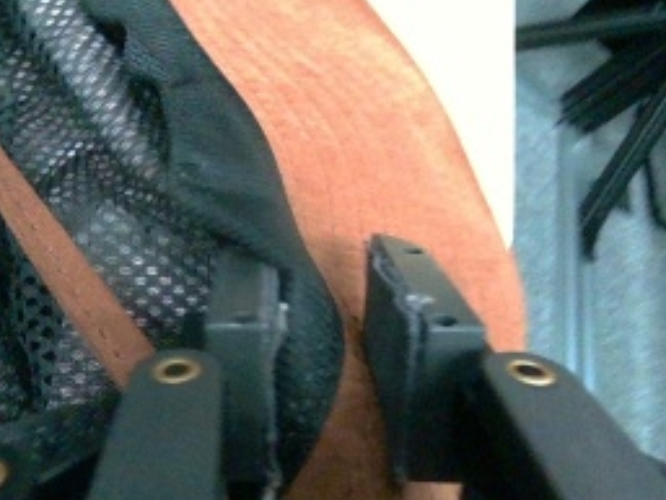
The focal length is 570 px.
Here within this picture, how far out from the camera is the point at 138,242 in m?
0.110

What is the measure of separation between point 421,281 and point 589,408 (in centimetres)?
3.4

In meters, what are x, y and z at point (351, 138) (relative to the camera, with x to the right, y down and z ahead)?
(0.005, -0.035, 0.178)

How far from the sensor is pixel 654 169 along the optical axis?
1.331m

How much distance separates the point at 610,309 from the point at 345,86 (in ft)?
3.663

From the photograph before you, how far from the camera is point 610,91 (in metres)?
1.227

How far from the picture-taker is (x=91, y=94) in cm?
12.7

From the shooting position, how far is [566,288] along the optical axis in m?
1.129

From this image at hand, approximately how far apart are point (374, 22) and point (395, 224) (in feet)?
0.269

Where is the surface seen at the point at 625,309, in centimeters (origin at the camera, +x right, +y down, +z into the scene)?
(56.8, 11.7, 117.6)

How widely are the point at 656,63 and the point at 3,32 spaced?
1274 mm

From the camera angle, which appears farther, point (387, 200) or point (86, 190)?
point (387, 200)

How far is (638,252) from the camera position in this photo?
1.262 m

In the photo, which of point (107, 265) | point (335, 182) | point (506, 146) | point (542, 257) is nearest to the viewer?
point (107, 265)

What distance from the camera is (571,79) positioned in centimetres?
140.3

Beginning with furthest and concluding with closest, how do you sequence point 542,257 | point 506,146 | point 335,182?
point 542,257 > point 506,146 > point 335,182

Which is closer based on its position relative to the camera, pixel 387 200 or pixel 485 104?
pixel 387 200

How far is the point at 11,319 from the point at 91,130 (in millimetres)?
52

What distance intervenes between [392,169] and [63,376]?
119mm

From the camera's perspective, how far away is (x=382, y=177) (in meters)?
0.176

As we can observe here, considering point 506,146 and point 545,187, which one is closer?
point 506,146

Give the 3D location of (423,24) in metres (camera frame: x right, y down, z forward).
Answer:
(0.034, -0.088, 0.226)

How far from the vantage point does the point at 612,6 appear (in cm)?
118.7
